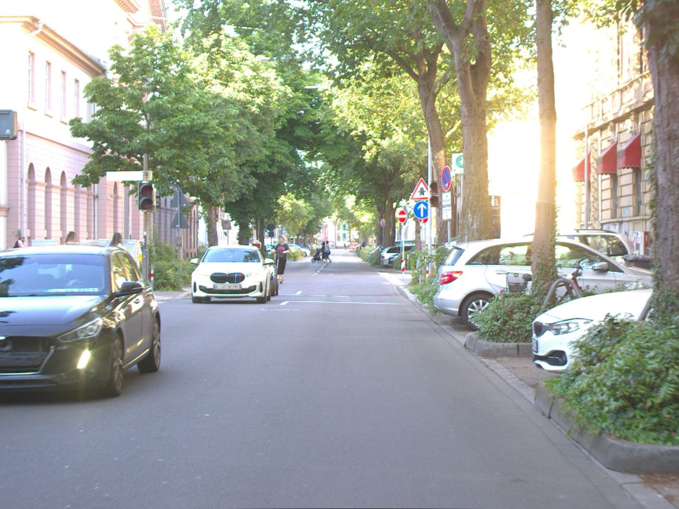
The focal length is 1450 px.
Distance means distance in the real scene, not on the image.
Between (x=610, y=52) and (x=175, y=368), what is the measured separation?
33.1 metres

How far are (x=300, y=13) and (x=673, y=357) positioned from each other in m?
29.2

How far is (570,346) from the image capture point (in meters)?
14.1

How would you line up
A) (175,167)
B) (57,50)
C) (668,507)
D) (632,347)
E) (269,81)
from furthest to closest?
(269,81), (57,50), (175,167), (632,347), (668,507)

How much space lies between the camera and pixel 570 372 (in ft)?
46.7

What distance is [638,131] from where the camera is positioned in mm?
43031

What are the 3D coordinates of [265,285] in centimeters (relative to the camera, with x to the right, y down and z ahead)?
(-179, 73, 3484)

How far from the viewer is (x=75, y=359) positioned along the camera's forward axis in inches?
523

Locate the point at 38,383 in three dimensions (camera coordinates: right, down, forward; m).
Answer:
(-2.75, 1.17, 13.30)

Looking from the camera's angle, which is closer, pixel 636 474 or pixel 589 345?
pixel 636 474

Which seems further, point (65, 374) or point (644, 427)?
point (65, 374)

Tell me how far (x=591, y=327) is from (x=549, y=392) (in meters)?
0.83

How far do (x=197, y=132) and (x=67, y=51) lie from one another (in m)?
15.6

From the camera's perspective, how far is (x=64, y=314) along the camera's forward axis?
13.6m

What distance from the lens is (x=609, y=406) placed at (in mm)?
10122

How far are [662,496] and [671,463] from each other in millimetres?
418

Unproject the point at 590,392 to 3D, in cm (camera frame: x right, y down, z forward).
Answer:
(182, 100, 1057)

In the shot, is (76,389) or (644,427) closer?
(644,427)

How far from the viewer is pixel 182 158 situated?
4559cm

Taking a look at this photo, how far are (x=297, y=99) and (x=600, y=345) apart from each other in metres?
57.4

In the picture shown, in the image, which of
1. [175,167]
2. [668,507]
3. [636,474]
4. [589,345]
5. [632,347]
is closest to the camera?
[668,507]

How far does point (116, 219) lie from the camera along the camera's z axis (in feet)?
223

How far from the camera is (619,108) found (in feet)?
152
